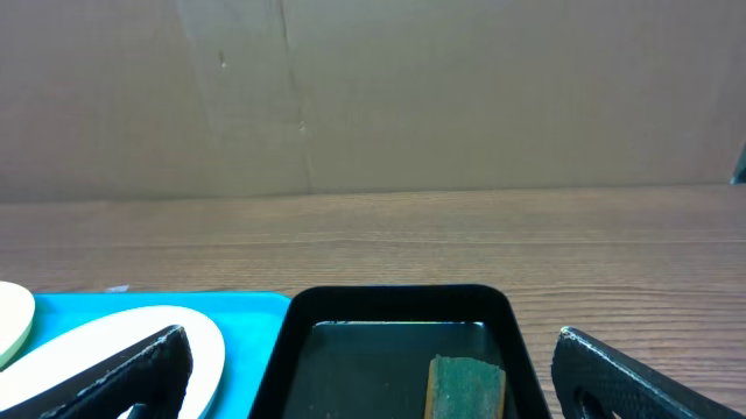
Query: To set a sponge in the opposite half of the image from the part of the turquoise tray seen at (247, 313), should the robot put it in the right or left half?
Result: Right
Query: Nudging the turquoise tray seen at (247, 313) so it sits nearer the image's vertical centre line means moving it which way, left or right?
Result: Right
